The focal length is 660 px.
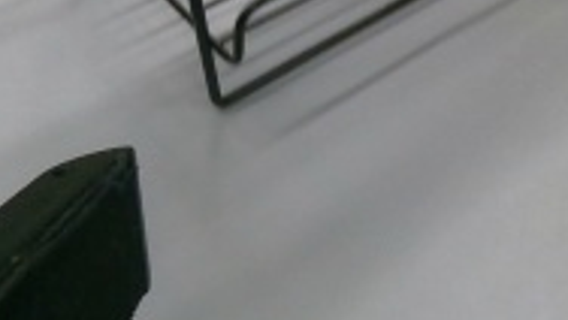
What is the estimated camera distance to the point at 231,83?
0.856ft

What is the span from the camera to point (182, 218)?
22.7 cm

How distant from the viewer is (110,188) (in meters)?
0.08

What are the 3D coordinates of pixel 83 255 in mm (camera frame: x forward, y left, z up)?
(78, 22, -11)

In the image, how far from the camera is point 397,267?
213mm

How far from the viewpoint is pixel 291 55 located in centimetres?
26.9

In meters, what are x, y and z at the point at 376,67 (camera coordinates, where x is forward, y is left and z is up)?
(0.264, -0.038, 0.038)

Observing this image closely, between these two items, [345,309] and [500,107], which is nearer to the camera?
[345,309]

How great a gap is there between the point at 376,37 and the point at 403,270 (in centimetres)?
10.7

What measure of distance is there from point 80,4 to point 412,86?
0.476 ft

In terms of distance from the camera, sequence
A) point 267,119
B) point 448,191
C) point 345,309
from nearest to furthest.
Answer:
point 345,309
point 448,191
point 267,119

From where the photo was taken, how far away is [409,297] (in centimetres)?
20.6

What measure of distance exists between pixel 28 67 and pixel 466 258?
181 mm

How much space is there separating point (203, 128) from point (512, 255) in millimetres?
119

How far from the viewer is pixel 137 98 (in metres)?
0.26

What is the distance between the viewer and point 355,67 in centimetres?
26.4

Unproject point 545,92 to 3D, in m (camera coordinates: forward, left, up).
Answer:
(0.255, -0.106, 0.028)

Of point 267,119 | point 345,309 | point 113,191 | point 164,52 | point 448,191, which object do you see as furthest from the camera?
point 164,52

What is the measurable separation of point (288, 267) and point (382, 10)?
12.7 cm

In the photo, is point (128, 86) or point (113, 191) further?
point (128, 86)

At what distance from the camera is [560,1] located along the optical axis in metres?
0.28

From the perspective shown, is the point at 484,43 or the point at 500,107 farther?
the point at 484,43

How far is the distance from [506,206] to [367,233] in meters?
0.05
